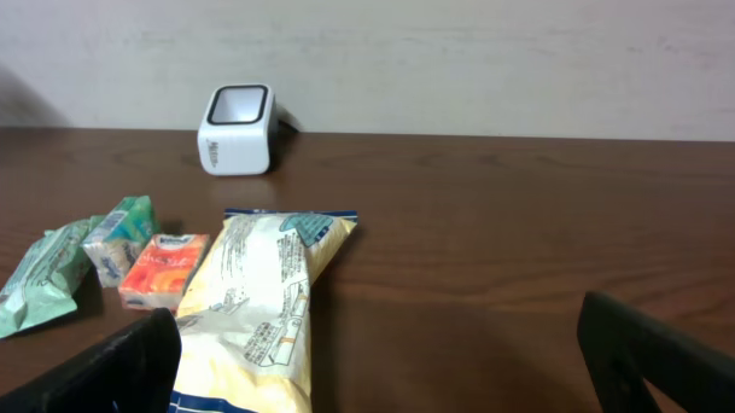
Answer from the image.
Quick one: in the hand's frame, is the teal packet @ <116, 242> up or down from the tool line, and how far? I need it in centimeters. 9.9 down
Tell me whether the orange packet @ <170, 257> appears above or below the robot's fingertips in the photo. Above.
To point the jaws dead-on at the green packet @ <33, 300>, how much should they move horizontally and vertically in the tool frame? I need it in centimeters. 25.3 to the left, then 12.2 down
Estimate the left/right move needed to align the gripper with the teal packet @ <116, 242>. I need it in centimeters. 21.2 to the left
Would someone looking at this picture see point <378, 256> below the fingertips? No.
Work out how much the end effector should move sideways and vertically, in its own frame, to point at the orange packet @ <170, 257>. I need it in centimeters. 16.9 to the left, then 11.5 down
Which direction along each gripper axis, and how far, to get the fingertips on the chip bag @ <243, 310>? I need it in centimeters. 8.6 to the left, then 11.1 down, then 13.5 forward
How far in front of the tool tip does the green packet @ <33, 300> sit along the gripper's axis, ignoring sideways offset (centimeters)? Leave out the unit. 15.8
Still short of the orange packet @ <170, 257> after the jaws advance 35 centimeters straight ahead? No.
